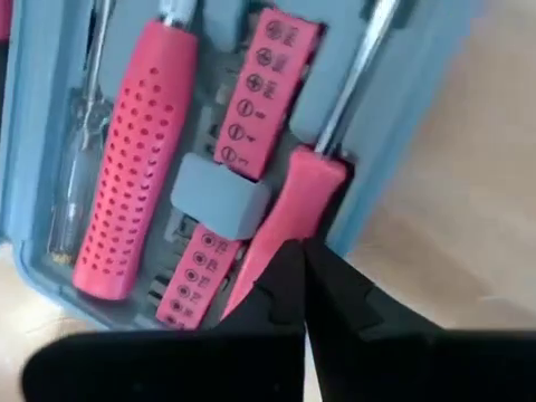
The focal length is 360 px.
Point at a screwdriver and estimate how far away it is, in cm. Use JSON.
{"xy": [316, 173], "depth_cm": 9.9}
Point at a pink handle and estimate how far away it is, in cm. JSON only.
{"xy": [158, 84], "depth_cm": 10.4}
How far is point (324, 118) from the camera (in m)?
0.099
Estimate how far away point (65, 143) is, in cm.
12.6
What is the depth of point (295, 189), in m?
0.101
